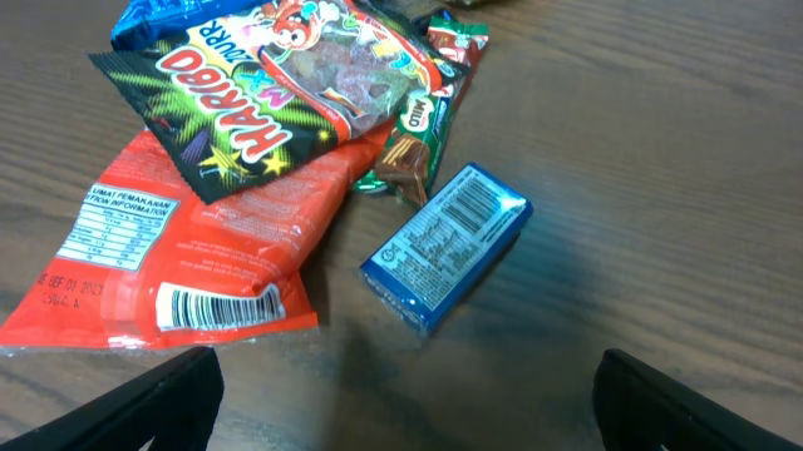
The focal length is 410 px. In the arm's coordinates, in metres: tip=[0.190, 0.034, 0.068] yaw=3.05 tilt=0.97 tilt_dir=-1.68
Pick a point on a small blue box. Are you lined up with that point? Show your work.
Small blue box: at (430, 262)
Spot straight below the gripper: (395, 404)
Error right in the image ≈ 0.013 m
Error up in the image ≈ 0.053 m
Image right, in the arm's axes = (cos(yaw), sin(yaw)) = (cos(3.05), sin(3.05)) = (-0.996, 0.091)
Image up, in the arm's axes = (-sin(yaw), cos(yaw)) = (-0.091, -0.996)
Move = error right × image right + error up × image up = 0.013 × (-0.996, 0.091) + 0.053 × (-0.091, -0.996) = (-0.018, -0.052) m
Target = tip + move = (0.190, 0.034) + (-0.018, -0.052) = (0.172, -0.018) m
Distance to move = √((-0.018)² + (-0.052)²) = 0.055 m
Lined up (within 0.02 m)? 0.055 ≥ 0.02, so no
